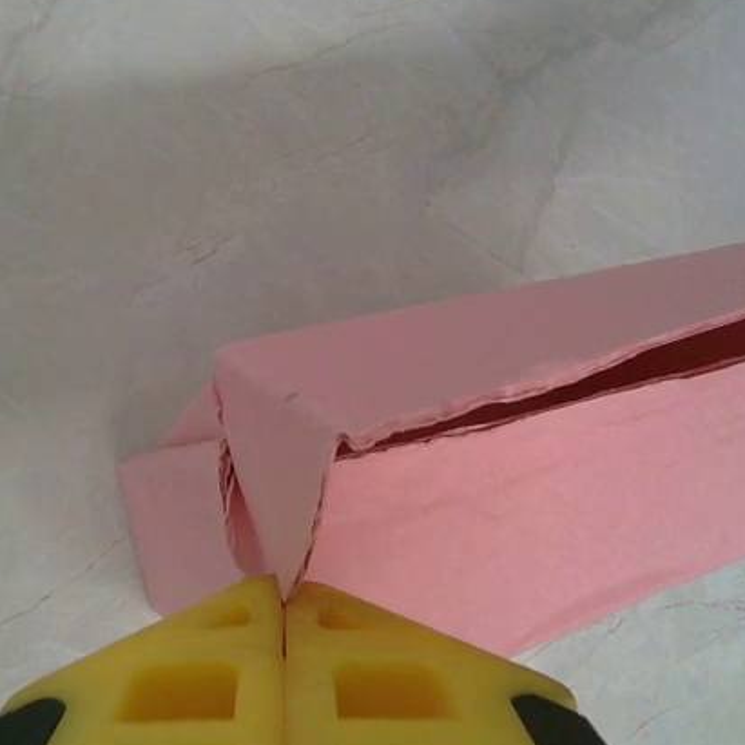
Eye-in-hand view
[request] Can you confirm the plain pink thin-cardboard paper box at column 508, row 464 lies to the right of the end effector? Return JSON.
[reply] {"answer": true}
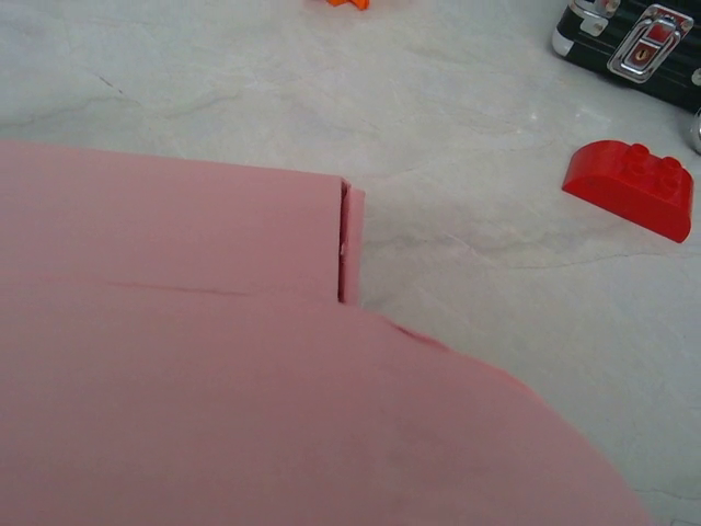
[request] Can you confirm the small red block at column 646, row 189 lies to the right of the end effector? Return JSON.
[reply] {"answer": true}
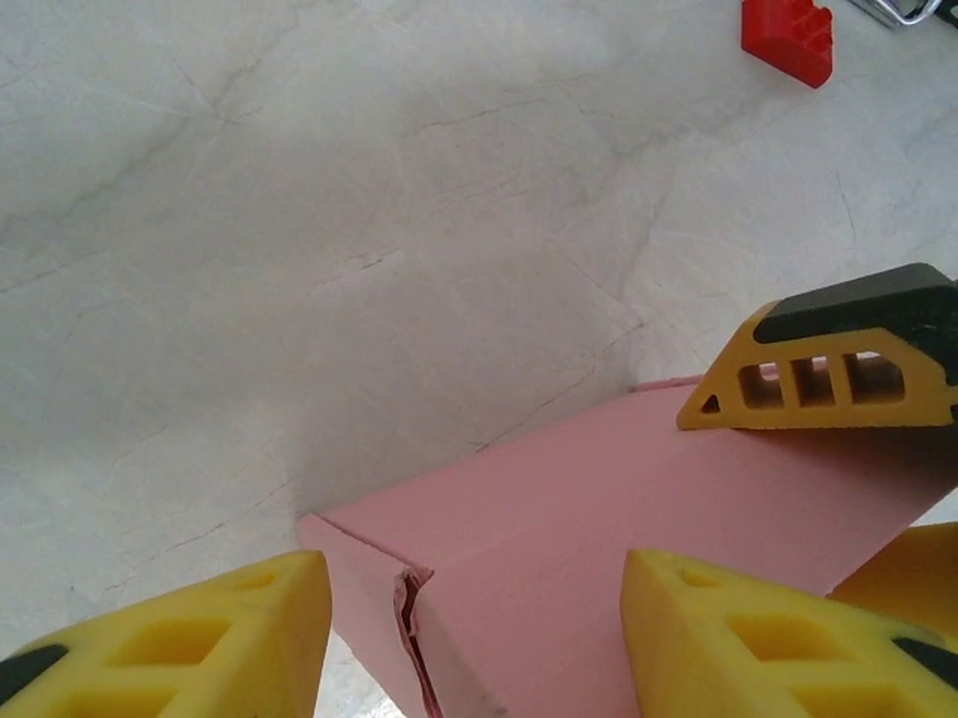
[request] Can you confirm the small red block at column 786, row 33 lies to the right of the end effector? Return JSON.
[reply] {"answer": true}
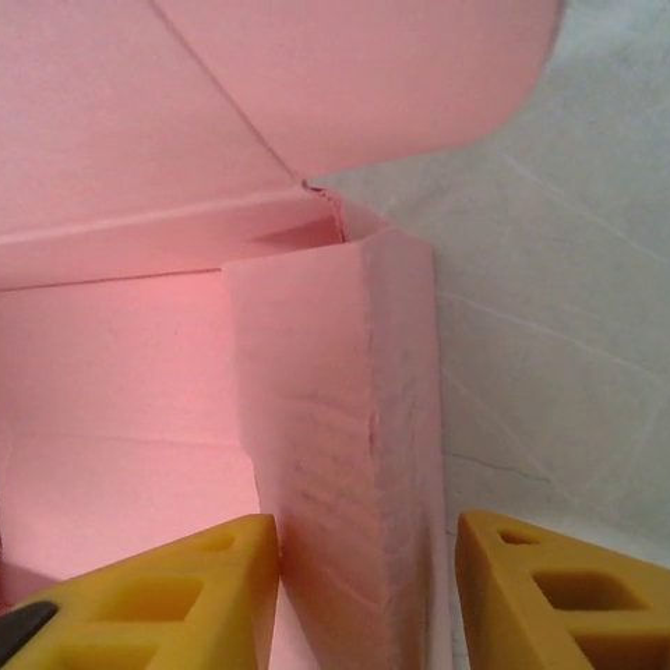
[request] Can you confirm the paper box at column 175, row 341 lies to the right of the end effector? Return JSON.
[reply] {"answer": false}
